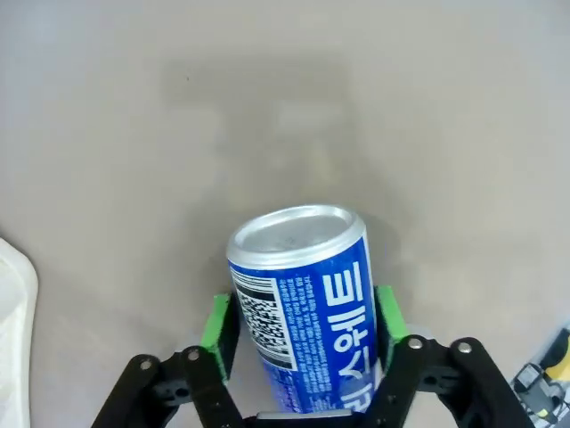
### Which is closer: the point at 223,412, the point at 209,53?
The point at 223,412.

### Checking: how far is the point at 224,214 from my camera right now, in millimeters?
I'd estimate 138 millimeters.

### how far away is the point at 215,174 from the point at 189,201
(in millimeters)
Roughly 17 millimeters.

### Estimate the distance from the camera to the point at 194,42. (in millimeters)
The camera is 116 millimeters from the point at 194,42.

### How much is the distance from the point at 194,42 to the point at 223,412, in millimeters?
It's about 133 millimeters.

